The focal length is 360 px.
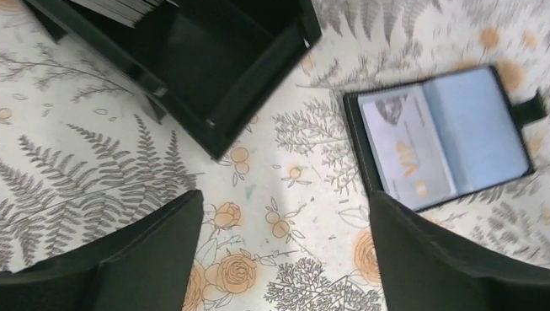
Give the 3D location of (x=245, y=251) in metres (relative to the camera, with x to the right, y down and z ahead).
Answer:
(-0.020, 0.067, 0.253)

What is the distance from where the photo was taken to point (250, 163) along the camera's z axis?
0.869 feet

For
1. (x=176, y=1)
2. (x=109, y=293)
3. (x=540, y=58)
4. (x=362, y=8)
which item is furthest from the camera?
(x=540, y=58)

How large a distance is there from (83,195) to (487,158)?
306mm

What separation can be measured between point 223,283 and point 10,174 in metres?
0.154

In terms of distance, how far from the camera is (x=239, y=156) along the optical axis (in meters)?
0.265

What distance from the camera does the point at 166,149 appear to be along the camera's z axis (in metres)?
0.257

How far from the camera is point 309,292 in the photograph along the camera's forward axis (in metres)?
0.254

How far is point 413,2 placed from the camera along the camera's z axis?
0.317 metres

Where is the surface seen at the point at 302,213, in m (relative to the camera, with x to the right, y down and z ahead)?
(0.021, 0.042, 0.264)

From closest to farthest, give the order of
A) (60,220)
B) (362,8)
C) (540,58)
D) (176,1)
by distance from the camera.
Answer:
(60,220) → (176,1) → (362,8) → (540,58)

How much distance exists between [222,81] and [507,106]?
9.61 inches

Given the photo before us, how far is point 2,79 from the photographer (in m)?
0.248

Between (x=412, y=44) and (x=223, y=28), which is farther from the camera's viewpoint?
(x=412, y=44)

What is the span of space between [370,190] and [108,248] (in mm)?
214

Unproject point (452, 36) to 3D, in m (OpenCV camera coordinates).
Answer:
(0.161, -0.107, 0.317)

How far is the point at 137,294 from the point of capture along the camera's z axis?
0.291 feet

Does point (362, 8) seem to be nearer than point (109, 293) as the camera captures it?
No

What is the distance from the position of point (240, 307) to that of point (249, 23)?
20.9 centimetres

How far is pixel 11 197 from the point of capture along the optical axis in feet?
0.773

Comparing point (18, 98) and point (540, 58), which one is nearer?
point (18, 98)

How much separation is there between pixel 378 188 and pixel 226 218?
0.114 meters

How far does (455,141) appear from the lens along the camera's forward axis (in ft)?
0.938
